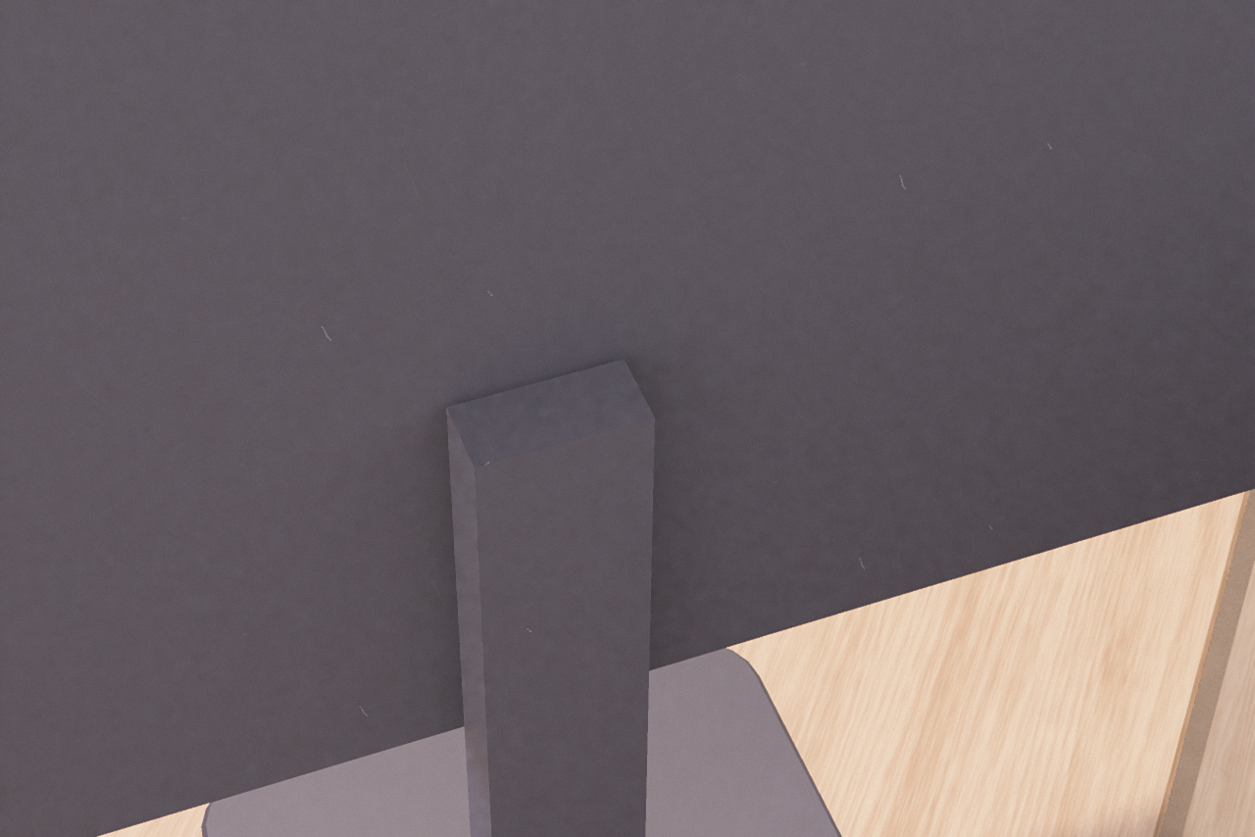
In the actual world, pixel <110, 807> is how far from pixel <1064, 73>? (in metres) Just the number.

0.374

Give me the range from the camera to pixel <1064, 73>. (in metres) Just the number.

0.844

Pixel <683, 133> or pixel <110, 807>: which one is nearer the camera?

pixel <683, 133>

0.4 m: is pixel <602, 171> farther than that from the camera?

Yes.

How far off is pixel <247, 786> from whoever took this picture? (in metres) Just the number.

0.944

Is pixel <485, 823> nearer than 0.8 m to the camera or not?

No.

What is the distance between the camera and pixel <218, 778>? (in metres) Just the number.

0.936

